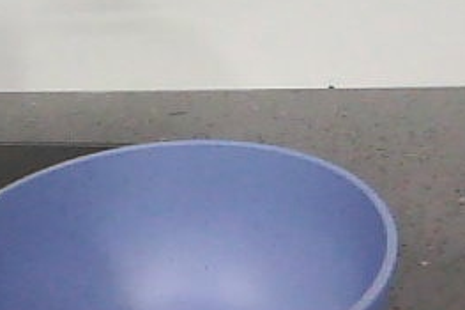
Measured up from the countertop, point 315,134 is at 0.0 centimeters.
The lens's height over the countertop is 21.1 centimeters.
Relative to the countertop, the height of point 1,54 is 2.5 centimeters.
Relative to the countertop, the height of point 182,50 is 2.5 centimeters.
